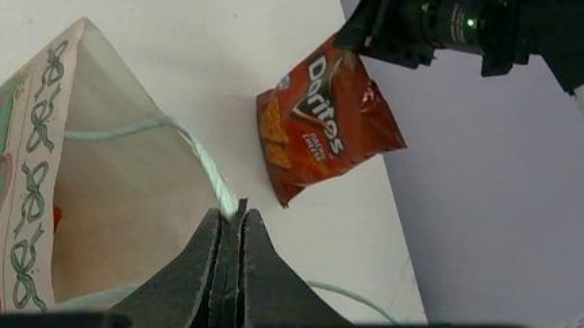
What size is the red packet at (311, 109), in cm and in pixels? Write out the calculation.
Actual span ≈ 14.3 cm
Edges: (292, 70), (343, 173)
Span in the image = √((343 - 292)² + (173 - 70)²) = 115 px
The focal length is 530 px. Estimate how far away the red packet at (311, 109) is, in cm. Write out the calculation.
Depth = focal length × actual span / span in the image = 530 × 14.3 / 115 = 65.9 cm
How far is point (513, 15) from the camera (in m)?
0.393
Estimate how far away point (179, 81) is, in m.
0.646
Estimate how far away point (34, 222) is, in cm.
19.6
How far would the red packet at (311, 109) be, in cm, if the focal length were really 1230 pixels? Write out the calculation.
Depth = focal length × actual span / span in the image = 1230 × 14.3 / 115 = 152.9 cm
